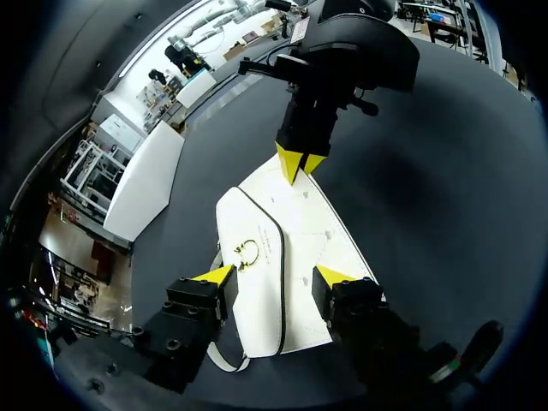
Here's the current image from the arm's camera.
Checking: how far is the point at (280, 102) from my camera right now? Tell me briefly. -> Somewhere near 16.1 inches.
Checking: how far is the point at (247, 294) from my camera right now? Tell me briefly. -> Somewhere near 5.9 inches.
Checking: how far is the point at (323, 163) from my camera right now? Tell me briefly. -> Somewhere near 9.9 inches.
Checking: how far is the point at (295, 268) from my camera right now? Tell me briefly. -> Somewhere near 5.5 inches.
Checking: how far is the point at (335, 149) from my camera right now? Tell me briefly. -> Somewhere near 9.9 inches.
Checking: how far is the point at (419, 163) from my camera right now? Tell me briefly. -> Somewhere near 6.7 inches.
